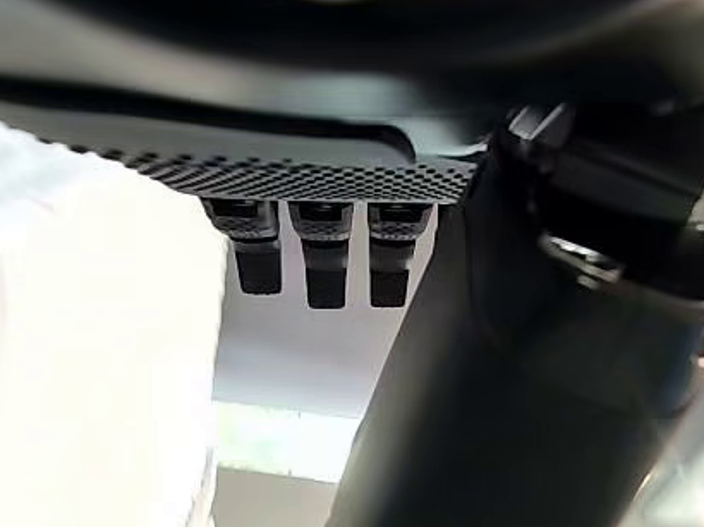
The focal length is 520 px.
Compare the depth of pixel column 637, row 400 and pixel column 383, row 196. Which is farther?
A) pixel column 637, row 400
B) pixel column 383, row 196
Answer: B
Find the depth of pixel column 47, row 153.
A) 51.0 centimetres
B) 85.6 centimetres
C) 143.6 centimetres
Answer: A
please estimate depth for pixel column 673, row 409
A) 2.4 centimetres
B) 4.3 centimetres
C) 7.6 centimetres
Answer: C
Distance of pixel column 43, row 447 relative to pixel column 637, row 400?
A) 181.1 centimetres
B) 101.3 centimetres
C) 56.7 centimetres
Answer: C
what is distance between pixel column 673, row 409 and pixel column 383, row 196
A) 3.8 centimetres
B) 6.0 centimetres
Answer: B
